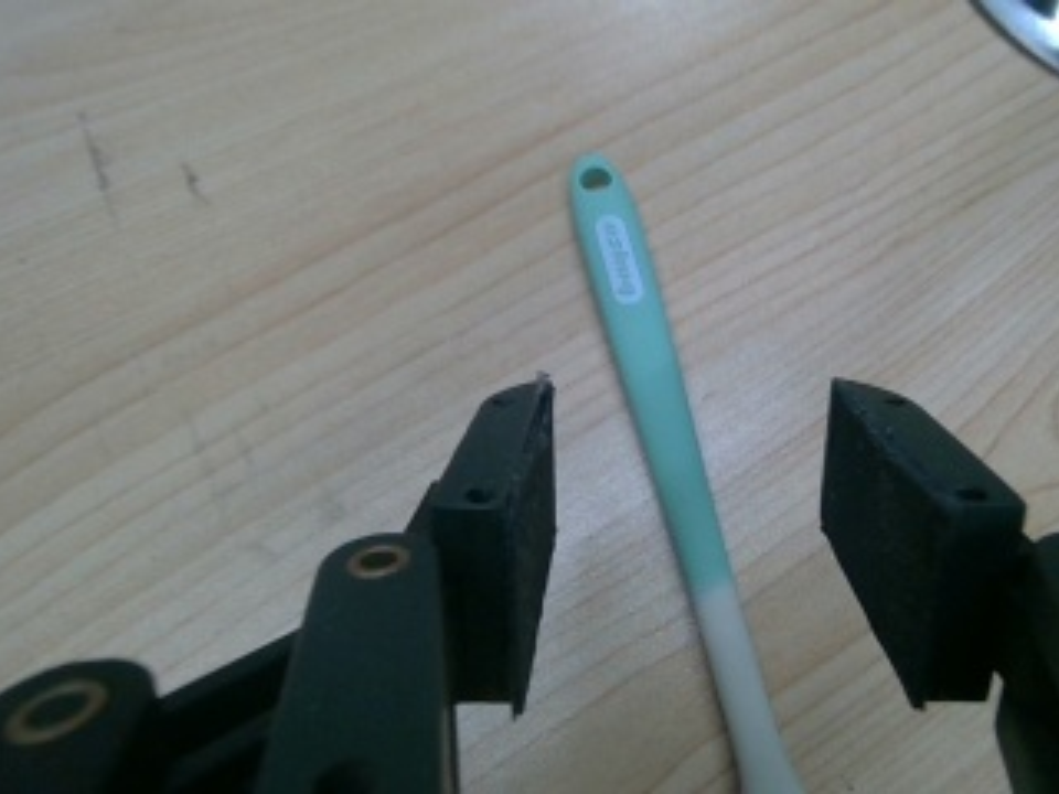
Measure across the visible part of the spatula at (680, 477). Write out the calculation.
Actual size: about 1.1 cm
Endpoints: (653, 486), (704, 471)
Size in pixels = sqrt((704 - 653)^2 + (486 - 471)^2) = 53 px
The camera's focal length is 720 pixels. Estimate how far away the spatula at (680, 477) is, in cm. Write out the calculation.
Depth = focal length * actual size / size in pixels = 720 * 1.1 / 53 = 14.9 cm
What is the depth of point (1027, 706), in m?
0.068
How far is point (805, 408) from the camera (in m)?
0.159
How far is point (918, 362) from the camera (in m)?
0.163
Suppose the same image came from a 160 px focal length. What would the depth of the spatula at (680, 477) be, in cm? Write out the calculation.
Depth = focal length * actual size / size in pixels = 160 * 1.1 / 53 = 3.3 cm
